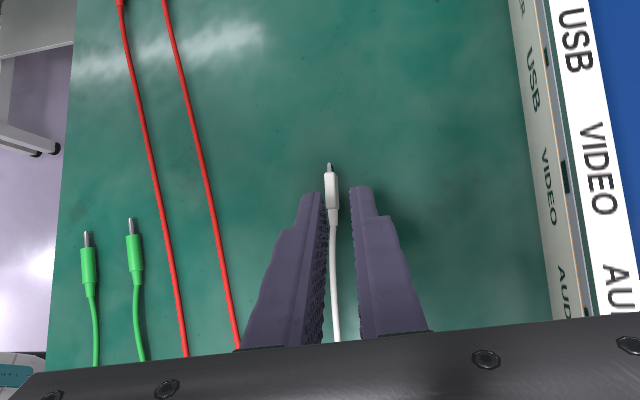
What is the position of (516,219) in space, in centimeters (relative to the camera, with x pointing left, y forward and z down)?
(-11.5, 22.4, 1.1)

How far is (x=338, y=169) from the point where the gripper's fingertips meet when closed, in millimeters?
54

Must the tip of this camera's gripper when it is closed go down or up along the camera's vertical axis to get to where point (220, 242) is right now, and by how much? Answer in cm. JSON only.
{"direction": "down", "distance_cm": 2.4}

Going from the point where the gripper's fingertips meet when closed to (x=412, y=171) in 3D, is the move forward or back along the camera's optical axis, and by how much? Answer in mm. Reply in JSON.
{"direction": "forward", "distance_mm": 35}

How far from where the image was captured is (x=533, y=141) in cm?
21.7

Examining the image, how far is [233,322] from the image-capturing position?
251 mm

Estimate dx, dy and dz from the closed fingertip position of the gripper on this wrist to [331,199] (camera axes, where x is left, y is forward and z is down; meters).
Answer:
(0.003, 0.033, -0.006)

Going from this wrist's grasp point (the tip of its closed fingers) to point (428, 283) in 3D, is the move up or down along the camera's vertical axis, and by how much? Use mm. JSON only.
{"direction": "down", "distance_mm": 45}

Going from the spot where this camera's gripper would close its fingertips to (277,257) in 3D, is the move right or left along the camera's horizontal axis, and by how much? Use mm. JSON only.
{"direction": "left", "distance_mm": 26}

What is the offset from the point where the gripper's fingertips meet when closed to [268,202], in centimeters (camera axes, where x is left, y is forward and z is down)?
(4.6, 5.6, -0.4)

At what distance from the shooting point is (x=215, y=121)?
0.285 meters

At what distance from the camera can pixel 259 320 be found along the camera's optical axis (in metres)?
0.105

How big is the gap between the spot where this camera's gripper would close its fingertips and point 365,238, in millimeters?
68

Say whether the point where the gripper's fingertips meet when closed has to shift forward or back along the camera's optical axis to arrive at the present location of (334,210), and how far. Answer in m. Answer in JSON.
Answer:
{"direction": "forward", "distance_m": 0.034}

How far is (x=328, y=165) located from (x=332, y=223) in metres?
0.037

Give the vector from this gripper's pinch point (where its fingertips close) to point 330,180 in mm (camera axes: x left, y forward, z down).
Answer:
(4, 35, -18)

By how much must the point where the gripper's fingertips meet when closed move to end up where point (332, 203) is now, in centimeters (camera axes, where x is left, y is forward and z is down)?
(0.2, 3.2, -0.3)

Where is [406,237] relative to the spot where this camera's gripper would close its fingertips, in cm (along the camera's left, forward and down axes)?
(-4.3, 2.9, 1.8)

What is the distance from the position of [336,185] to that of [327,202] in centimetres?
1.4
